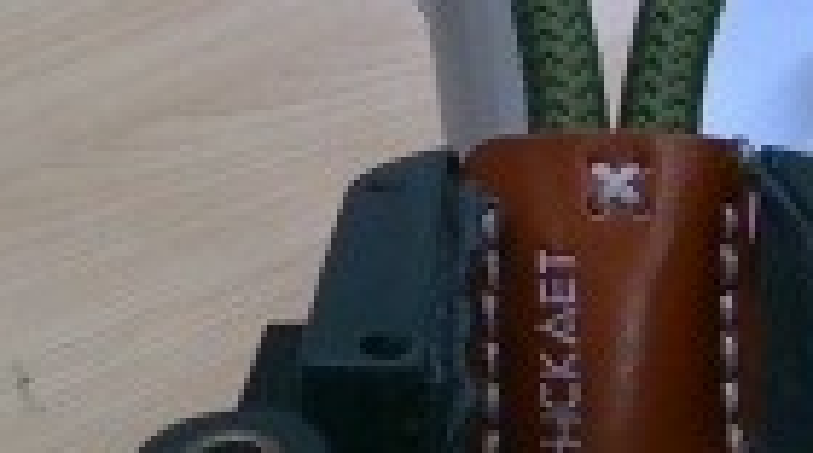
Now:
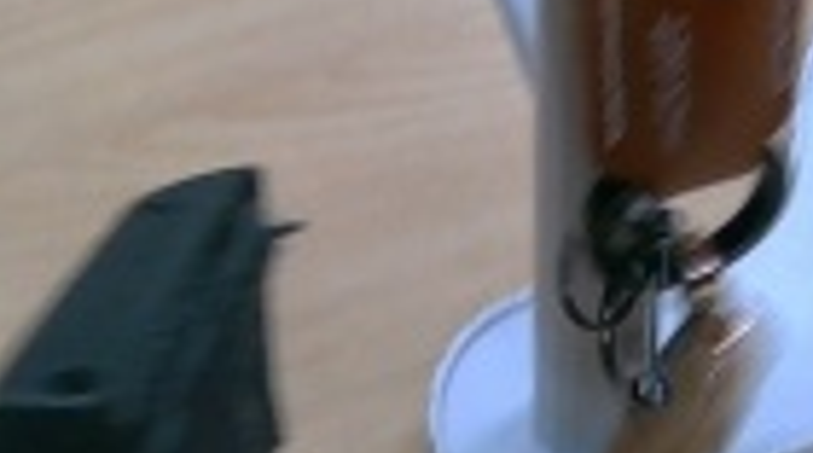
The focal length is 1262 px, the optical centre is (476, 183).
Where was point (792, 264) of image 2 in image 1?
hidden
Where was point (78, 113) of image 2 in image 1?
[65, 124]
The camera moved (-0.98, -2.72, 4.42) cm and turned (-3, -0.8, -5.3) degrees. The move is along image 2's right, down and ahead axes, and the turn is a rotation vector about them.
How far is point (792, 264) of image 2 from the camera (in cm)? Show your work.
Same point in image 1: hidden, so can't triangulate
Estimated depth ≈ 25.4 cm
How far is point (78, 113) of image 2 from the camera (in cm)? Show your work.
Same point in image 1: (65, 124)
Lens distortion: small
With the camera's turn undone = (65, 124) rotated by (3, 0.8, 5.3) degrees = (93, 21)
Shift in y = 21 - 113 = -92 px
Pixels from centre = 21 - 183 = -162 px
Depth = (focal length * move down - pixels from centre * move ahead) / shift = (1262 * (-2.72) - (-162) * 4.42) / (-92) = (-3432.64 - (-716.04)) / (-92) = -2716.6 / (-92) = 29.5 cm
